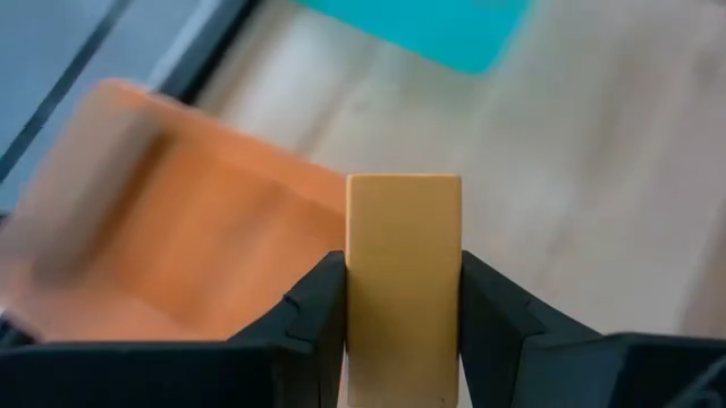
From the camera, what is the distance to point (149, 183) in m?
0.246

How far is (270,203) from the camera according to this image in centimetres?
23.4

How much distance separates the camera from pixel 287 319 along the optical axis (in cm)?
6.7

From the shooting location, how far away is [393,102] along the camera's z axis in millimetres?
237

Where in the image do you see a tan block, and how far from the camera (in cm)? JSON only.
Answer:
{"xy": [404, 272], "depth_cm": 9.0}

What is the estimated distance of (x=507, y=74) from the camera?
0.229 metres

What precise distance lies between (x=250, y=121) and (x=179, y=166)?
0.056 m

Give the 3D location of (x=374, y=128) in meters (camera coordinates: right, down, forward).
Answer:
(0.006, -0.050, 0.235)

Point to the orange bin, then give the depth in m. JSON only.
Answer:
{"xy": [170, 227], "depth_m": 0.242}

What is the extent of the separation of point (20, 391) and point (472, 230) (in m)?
0.200

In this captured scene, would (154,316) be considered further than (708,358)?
Yes

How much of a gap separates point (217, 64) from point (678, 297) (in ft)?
1.022

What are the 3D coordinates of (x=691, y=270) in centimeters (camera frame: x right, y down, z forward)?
(17.0, 3.3, 19.0)

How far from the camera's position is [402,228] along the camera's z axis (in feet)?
0.300

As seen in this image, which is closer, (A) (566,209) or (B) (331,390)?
(B) (331,390)

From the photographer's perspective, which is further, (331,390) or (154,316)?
(154,316)

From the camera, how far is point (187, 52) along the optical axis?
25.0 centimetres

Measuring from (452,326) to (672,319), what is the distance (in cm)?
17.0

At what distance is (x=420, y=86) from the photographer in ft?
0.775
